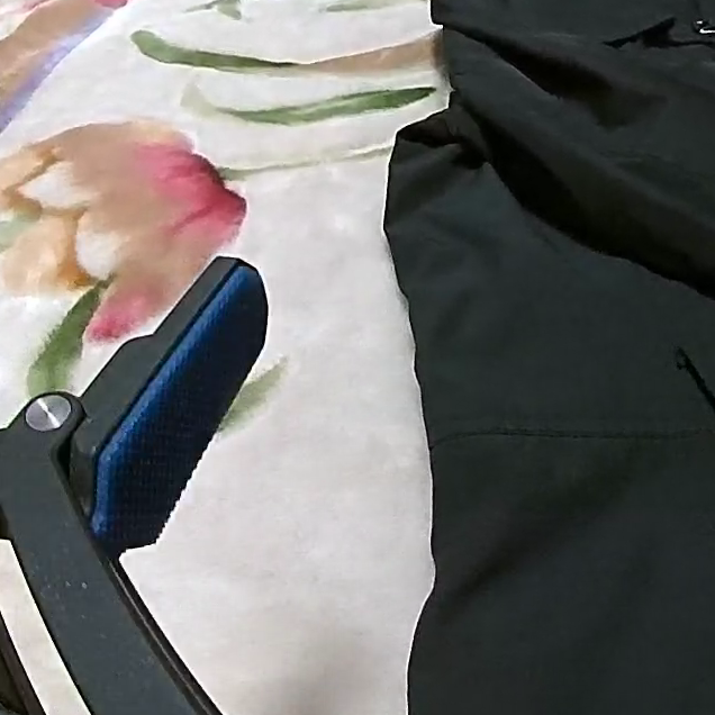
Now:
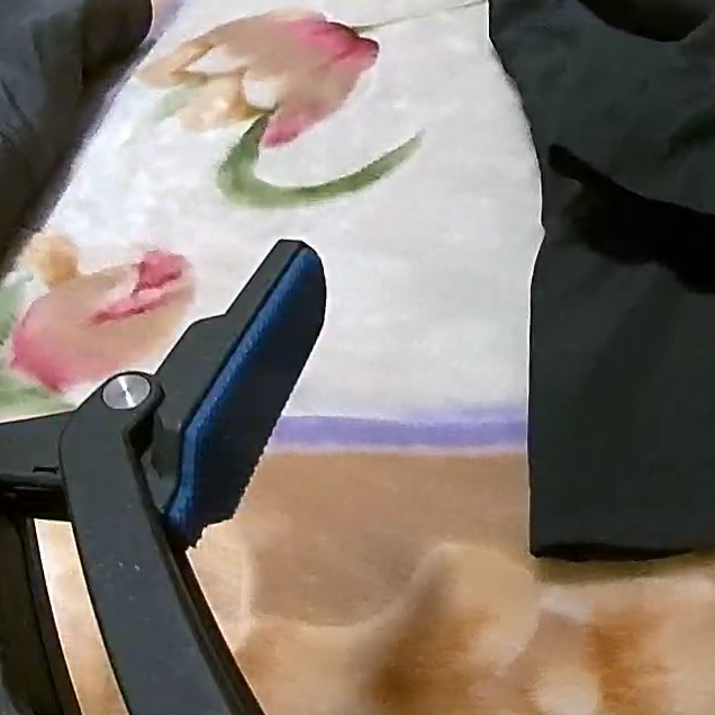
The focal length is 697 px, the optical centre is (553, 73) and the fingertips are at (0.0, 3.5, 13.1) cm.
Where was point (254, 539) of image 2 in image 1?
out of view
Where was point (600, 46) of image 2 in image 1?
[526, 271]
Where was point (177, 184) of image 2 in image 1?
out of view
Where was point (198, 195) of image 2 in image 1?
[2, 402]
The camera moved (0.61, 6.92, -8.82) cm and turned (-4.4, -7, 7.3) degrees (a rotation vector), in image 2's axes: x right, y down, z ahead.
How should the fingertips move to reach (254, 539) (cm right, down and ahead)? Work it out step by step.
Same point in image 1: out of view, so can't triangulate
Depth by eye ≈ 13.7 cm
Right of the camera ≈ -7.7 cm
Down from the camera ≈ 11.9 cm
Offset = (right, down, depth) - fingertips = (-7.7, 11.9, 13.7) - (0.0, 3.5, 13.1) = (-7.7, 8.4, 0.6) cm
Between the fingers? no
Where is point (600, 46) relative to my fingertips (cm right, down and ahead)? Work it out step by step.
Same point in image 1: (526, 271)
Lens distortion: small
With the camera's turn undone = (526, 271) rotated by (4.4, 7, -7.3) degrees = (633, 212)
Parallax in y = 212 - 46 = 166 px
Pixels from centre = 212 - 73 = 139 px
Depth = (focal length × move down - pixels from centre × move ahead) / parallax = (697 × 6.92 - 139 × (-8.82)) / 166 = (4823.24 - (-1225.98)) / 166 = 6049.22 / 166 = 36.4 cm
Right of the camera = (x - centre x) × depth / focal length = (600 - 553) × 36.4 / 697 = 2.5 cm
Down from the camera = (y - centre y) × depth / focal length = (46 - 73) × 36.4 / 697 = -1.4 cm
Offset = (right, down, depth) - fingertips = (2.5, -1.4, 36.4) - (0.0, 3.5, 13.1) = (2.5, -4.9, 23.3) cm
Between the fingers? no
